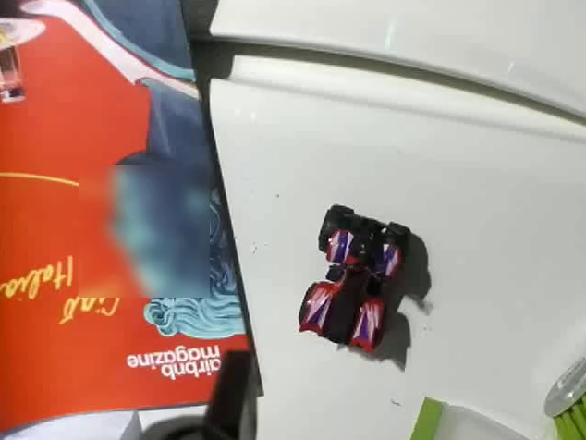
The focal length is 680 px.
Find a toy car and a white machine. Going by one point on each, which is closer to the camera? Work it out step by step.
Toy car: at (364, 243), depth ≈ 38.6 cm
White machine: at (462, 98), depth ≈ 43.7 cm
Compare the depths: 38.6 < 43.7
Closer to the camera: toy car
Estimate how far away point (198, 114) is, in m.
0.42
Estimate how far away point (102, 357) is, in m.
0.46
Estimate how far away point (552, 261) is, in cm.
42.3
